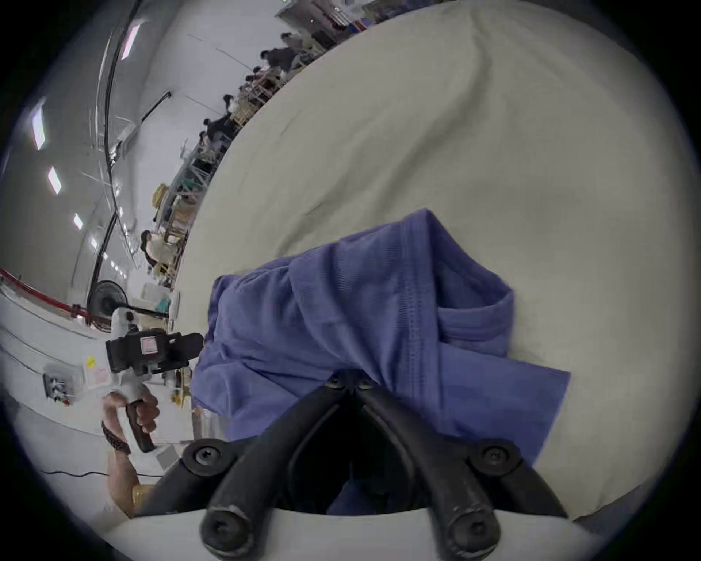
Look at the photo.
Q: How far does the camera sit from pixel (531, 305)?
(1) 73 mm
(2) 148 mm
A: 1
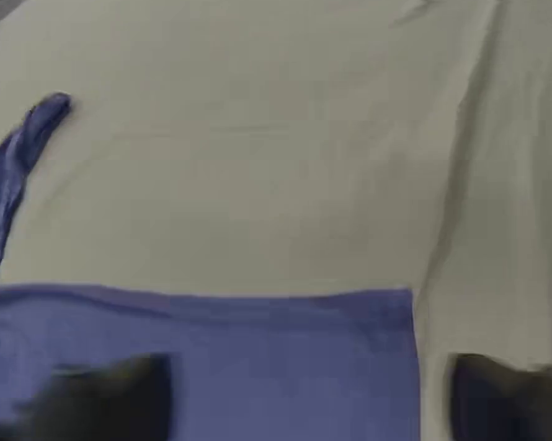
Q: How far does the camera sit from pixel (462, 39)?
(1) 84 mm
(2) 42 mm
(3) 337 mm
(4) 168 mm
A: 3
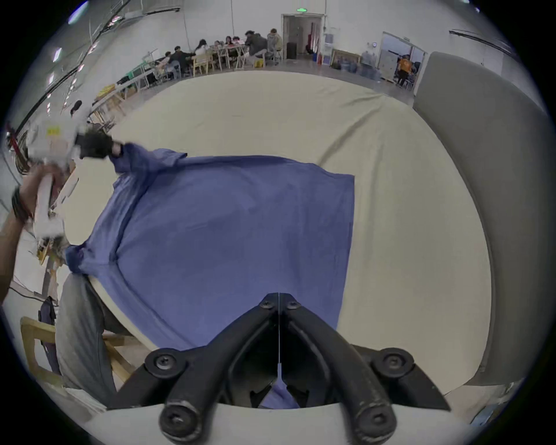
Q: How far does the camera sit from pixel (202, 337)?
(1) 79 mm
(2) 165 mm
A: 2
